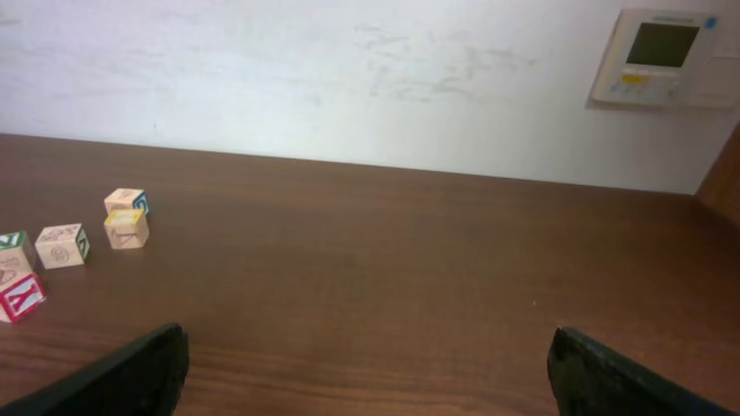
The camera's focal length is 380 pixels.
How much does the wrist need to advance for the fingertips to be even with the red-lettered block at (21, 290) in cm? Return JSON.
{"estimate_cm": 17.0}
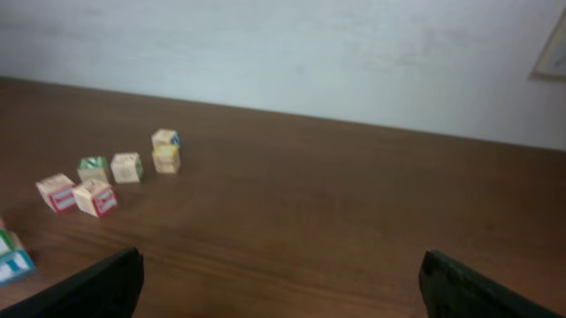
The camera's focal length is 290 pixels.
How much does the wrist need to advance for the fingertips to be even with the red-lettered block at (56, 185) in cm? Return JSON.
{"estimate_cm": 22.3}
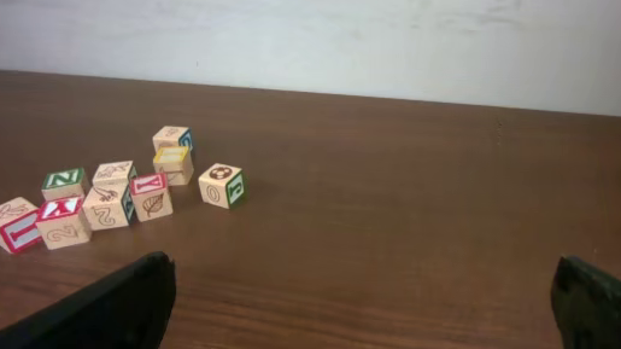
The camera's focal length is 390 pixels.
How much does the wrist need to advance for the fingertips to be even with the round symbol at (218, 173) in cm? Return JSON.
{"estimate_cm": 26.3}
